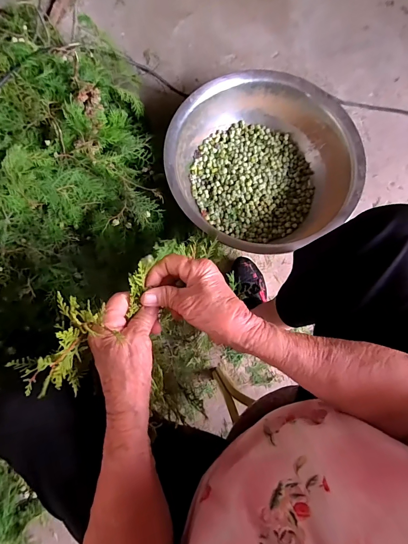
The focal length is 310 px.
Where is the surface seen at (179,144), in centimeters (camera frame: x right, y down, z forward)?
(-6.0, -31.1, 74.4)

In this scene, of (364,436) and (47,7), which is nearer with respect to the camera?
(364,436)

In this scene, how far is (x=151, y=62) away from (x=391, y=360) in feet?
3.203

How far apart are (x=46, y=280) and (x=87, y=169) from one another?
25.8 cm

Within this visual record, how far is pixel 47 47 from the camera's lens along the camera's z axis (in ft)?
2.222

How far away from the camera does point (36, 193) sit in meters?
0.639

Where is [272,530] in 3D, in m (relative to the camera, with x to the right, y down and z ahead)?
(0.054, 0.204, 0.241)

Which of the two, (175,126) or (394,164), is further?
(394,164)

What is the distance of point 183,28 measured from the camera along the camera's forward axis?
0.920 metres

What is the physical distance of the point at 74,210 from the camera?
2.250 ft

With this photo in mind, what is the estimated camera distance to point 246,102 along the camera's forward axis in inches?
31.01

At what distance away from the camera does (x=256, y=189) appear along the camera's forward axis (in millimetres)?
790

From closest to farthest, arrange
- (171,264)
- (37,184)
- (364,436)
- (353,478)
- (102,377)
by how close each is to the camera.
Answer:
(353,478)
(364,436)
(102,377)
(171,264)
(37,184)

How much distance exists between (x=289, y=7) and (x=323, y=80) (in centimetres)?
29.2

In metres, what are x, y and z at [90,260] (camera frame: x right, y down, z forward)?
(-0.269, -0.028, 0.727)

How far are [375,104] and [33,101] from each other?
90.3 cm

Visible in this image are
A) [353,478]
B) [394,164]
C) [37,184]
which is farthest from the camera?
[394,164]

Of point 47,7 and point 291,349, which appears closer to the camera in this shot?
point 291,349

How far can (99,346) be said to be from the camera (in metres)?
0.295

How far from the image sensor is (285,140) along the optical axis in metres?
0.832

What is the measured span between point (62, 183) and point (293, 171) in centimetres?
57.5

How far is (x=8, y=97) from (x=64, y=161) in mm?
180

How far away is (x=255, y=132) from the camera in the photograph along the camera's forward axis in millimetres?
832
